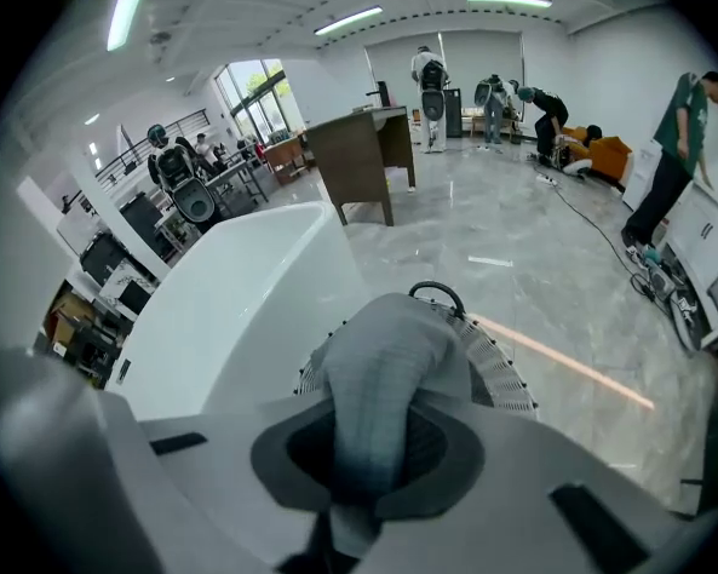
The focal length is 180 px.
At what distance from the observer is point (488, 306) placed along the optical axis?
71.7 centimetres

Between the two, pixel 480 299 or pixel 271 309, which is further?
pixel 480 299

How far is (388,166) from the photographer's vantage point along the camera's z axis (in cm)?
159.6

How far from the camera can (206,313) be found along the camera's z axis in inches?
27.96

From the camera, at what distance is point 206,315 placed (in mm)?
711

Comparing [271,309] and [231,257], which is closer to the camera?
[271,309]

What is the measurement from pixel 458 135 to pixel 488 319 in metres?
4.580

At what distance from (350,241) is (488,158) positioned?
98.72 inches

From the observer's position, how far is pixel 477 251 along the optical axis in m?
0.941

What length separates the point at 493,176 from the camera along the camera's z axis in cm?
152.9

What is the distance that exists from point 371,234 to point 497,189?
1.310 meters

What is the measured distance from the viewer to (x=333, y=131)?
0.911 meters

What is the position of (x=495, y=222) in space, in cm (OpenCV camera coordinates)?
(95.7, -47.3, 105.8)

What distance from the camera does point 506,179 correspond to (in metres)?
1.429

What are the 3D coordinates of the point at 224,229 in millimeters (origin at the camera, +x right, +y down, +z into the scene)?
(-573, -247, 677)

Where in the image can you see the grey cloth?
(388,354)

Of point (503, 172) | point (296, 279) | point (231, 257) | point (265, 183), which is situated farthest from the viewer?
point (265, 183)

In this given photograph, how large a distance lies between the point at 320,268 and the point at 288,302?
0.312 ft
